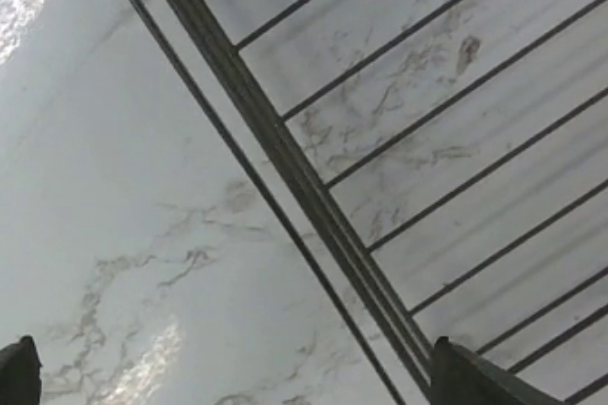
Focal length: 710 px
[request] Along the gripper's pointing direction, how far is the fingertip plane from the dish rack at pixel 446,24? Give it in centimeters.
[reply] approximately 16.9 cm
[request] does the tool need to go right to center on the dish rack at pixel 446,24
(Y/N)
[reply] Y
